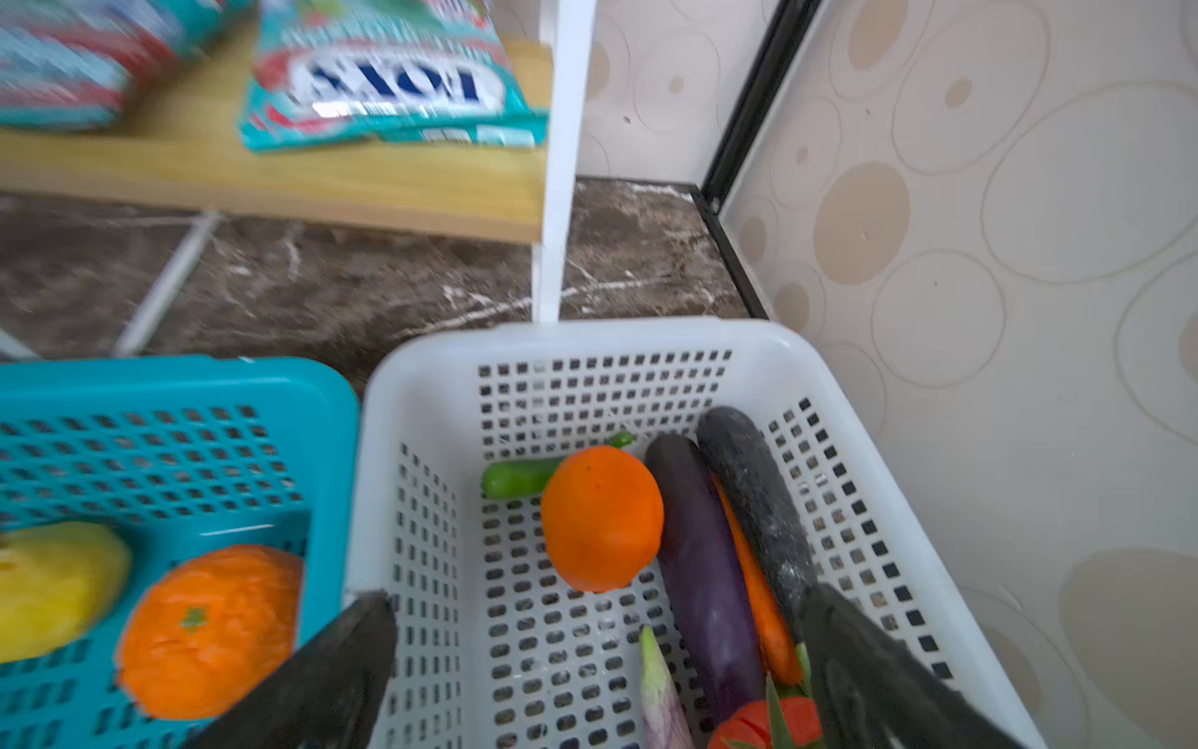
Suppose the robot spins its wrist half a turn around the camera's viewing axis. Would the green pepper near (525, 476) then appear left or right of the carrot?
Answer:
right
To crop away whatever lies beyond the carrot, on the side opposite the green pepper near (525, 476), which edge of the image would you trim, right or left?
Answer:
right
